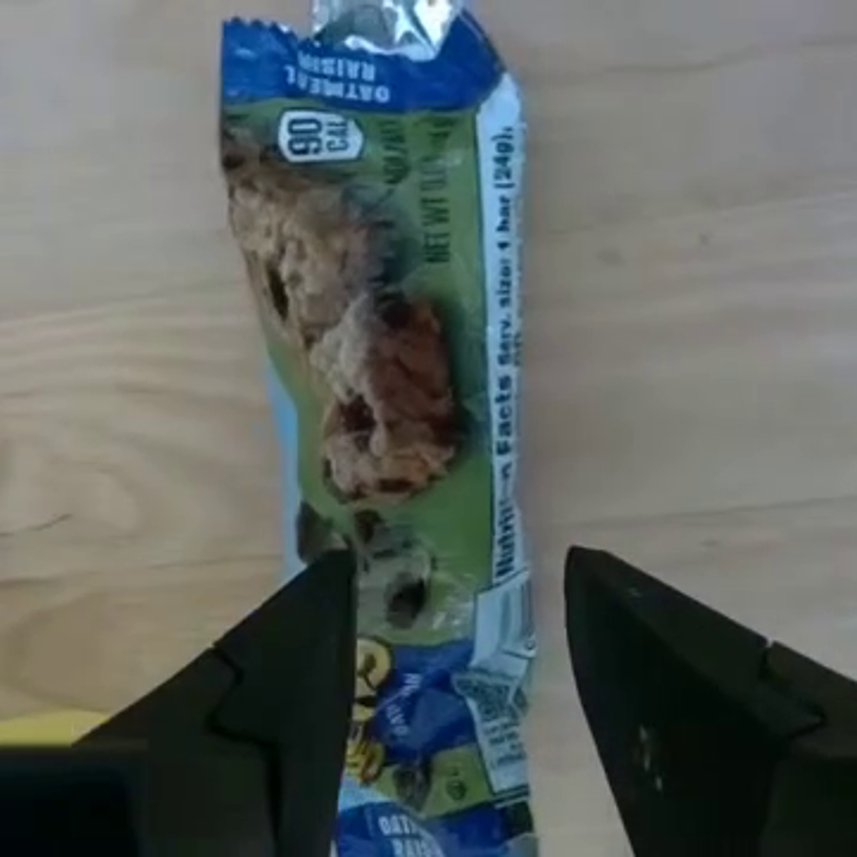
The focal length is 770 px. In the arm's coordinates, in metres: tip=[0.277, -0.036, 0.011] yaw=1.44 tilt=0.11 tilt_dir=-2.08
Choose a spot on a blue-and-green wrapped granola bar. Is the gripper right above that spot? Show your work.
Blue-and-green wrapped granola bar: pixel (382, 358)
Going straight down, the gripper lands at: (453, 570)
Gap right in the picture ≈ -0.010 m
Gap up in the picture ≈ 0.031 m
Picture right, in the arm's axes = (cos(yaw), sin(yaw)) = (cos(1.44), sin(1.44)) = (0.130, 0.991)
Picture up, in the arm's axes = (-sin(yaw), cos(yaw)) = (-0.991, 0.130)
Move = gap right · picture right + gap up · picture up = -0.010 · (0.130, 0.991) + 0.031 · (-0.991, 0.130) = (-0.032, -0.006) m
New position = tip + move = (0.277, -0.036) + (-0.032, -0.006) = (0.245, -0.042) m
Length of the move = √((-0.032)² + (-0.006)²) = 0.033 m
Lined up (within 0.02 m)? 0.033 ≥ 0.02, so no
